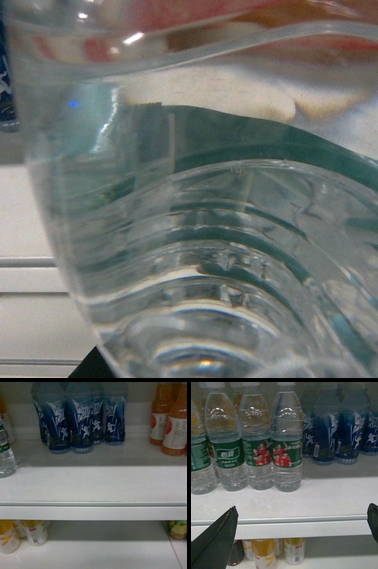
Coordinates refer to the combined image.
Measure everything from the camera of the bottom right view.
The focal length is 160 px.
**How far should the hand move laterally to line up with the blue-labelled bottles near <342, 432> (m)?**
Right 0.15 metres.

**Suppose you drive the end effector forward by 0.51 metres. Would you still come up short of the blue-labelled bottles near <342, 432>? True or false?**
False.

